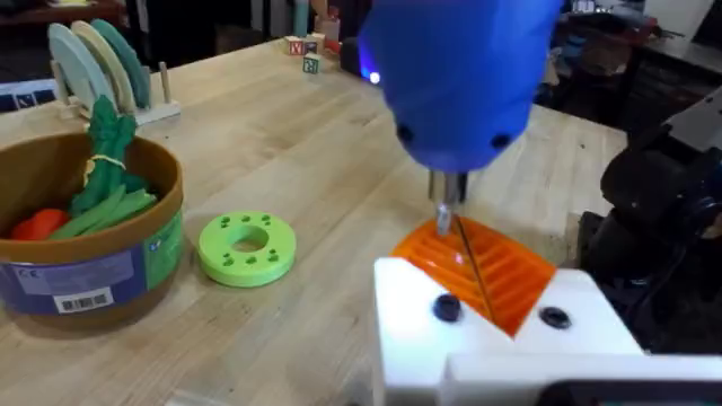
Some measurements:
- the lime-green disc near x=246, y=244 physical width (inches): 3.2
